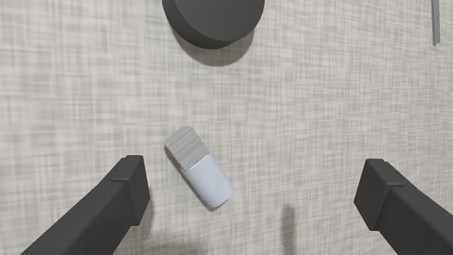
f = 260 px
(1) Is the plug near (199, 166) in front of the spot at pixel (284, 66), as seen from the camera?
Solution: yep
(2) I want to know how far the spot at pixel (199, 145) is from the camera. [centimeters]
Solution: about 13.9 centimeters
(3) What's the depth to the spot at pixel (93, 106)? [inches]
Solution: about 5.2 inches
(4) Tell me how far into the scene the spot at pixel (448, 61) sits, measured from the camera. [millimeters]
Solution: about 255 millimeters
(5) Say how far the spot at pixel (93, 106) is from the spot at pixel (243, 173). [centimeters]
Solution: about 9.6 centimeters
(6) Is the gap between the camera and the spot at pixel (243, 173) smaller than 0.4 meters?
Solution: yep
